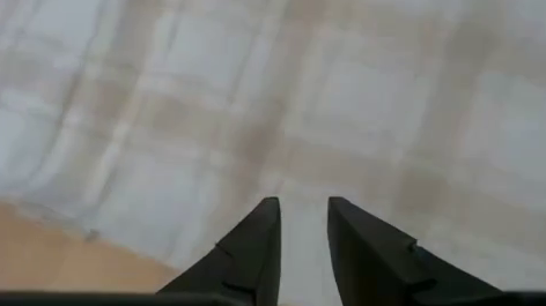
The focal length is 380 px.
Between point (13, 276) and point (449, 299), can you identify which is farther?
point (13, 276)

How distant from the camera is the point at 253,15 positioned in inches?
7.56

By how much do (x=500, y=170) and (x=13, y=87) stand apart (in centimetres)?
24.7

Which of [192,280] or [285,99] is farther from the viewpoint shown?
[285,99]

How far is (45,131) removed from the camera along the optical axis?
0.19 m

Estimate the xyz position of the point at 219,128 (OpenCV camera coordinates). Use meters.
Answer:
(-0.026, -0.012, 0.184)

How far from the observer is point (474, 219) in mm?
169

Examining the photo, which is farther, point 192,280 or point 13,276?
point 13,276

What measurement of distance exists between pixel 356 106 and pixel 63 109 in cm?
14.9

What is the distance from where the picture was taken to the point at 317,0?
0.625 feet

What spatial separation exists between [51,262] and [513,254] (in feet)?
0.71

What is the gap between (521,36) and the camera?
0.591ft

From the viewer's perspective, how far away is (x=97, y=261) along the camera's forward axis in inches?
7.03

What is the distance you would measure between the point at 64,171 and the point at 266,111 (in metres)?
0.11

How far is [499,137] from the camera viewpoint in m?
0.17

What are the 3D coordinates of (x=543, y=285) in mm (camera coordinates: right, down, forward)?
(118, 58, 163)

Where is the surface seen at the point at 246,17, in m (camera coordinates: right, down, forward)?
(-0.013, -0.069, 0.192)

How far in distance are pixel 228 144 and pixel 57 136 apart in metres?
0.09

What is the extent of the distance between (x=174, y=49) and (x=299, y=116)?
73 mm

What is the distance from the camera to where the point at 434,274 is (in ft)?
0.21

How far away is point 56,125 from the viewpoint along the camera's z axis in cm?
19.1
